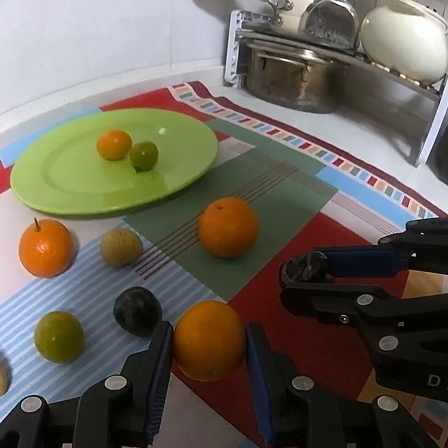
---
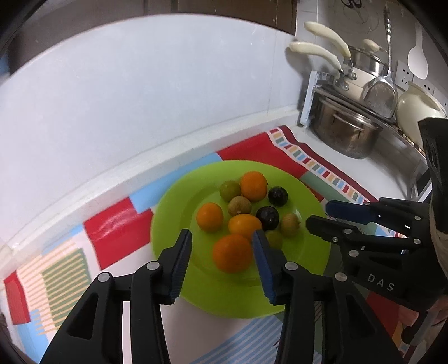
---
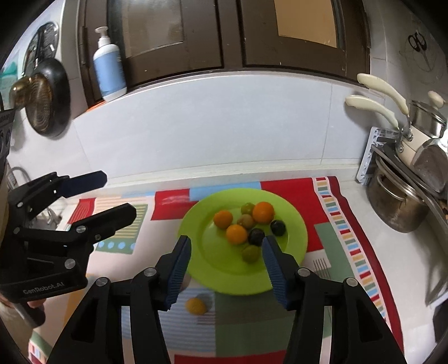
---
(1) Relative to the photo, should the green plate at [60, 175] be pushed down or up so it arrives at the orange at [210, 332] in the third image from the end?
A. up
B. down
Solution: B
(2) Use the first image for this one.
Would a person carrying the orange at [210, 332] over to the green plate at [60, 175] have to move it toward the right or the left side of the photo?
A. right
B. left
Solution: B
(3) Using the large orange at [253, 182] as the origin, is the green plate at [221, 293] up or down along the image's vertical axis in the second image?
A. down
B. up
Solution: A
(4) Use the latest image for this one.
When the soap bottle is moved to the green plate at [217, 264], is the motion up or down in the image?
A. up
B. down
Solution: B
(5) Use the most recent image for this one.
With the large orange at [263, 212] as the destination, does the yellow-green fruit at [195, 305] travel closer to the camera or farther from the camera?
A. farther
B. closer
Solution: A
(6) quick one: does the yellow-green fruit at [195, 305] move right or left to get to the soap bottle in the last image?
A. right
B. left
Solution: B
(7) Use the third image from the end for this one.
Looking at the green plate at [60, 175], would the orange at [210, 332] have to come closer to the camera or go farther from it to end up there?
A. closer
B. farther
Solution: B
